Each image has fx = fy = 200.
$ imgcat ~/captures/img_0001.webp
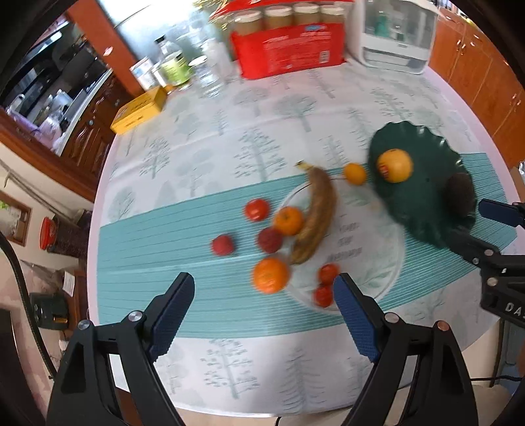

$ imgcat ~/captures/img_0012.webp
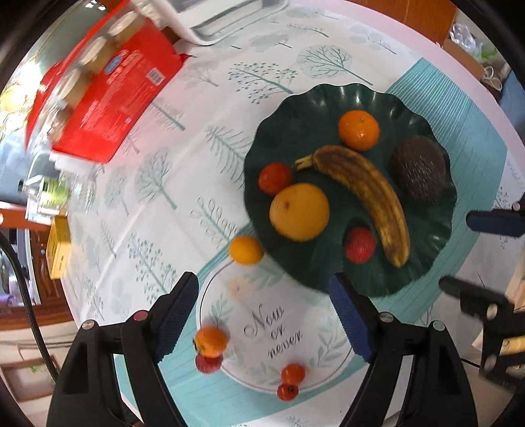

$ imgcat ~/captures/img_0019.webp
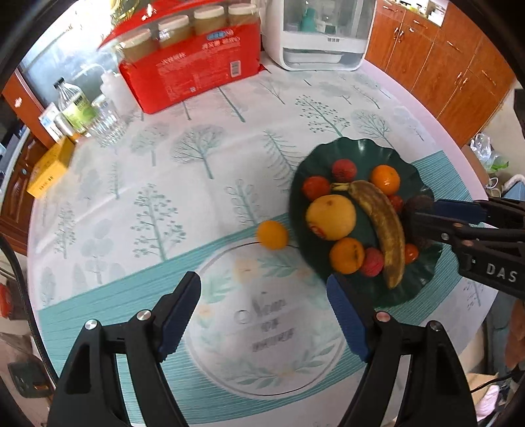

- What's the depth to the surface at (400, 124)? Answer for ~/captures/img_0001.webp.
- Approximately 28.1 centimetres.
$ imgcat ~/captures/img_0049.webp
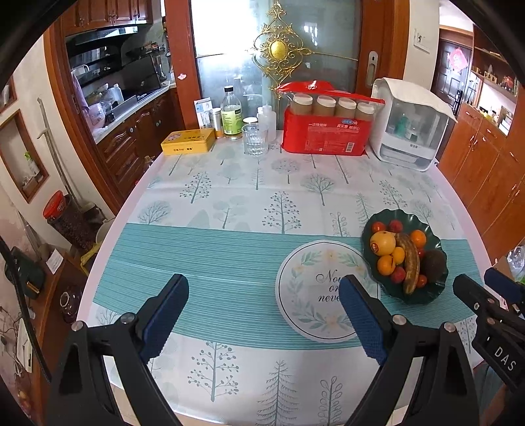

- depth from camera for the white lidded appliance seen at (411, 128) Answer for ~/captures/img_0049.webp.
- 48.2 centimetres, roughly.
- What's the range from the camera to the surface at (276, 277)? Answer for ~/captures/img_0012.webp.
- It's 21.9 centimetres away.
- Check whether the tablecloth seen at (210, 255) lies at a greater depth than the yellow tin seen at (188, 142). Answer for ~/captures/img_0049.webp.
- No
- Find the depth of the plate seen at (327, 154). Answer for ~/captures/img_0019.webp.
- It's roughly 26.4 centimetres from the lens.
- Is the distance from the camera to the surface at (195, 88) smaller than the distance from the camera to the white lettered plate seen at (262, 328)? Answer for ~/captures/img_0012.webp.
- No
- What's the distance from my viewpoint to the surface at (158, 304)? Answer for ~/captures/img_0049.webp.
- I'd estimate 8.0 centimetres.
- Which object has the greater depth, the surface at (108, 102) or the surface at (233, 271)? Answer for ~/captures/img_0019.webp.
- I'd go with the surface at (108, 102).
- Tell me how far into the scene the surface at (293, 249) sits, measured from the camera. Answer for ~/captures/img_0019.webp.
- Close to 24.1 centimetres.
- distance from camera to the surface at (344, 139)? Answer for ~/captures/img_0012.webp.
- About 18.6 centimetres.
